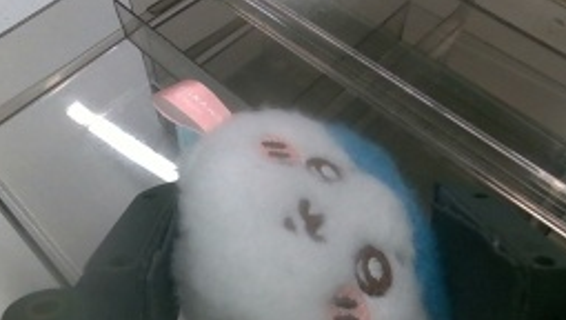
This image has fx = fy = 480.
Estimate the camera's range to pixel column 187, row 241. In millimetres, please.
Roughly 89 millimetres.
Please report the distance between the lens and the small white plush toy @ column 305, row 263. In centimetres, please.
Roughly 8.8 centimetres.
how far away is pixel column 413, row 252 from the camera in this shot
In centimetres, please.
Roughly 9.4 centimetres.
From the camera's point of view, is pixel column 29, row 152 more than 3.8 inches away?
Yes.
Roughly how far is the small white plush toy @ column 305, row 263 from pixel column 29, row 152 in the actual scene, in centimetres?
Roughly 19.0 centimetres.
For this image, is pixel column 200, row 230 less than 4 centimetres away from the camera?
No.
